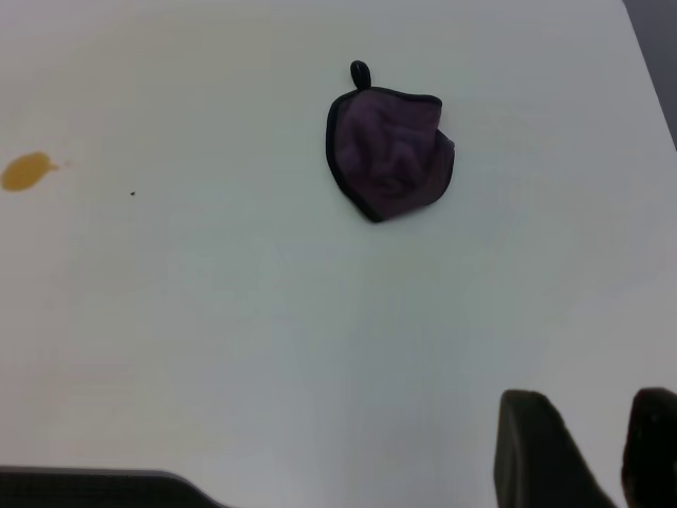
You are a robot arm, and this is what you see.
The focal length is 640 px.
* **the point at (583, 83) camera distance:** 679 millimeters
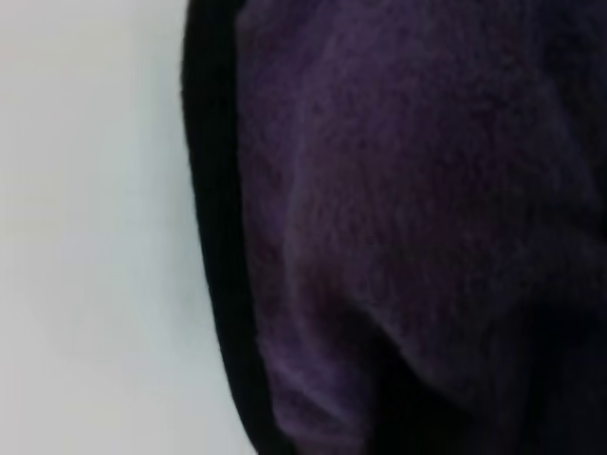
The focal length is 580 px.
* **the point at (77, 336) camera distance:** 135 millimeters
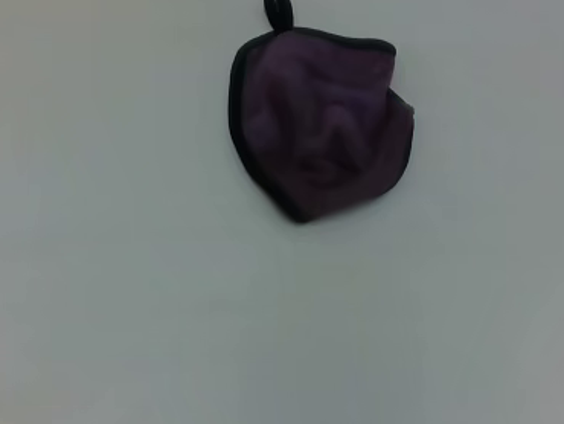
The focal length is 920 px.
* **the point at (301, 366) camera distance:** 522 millimeters
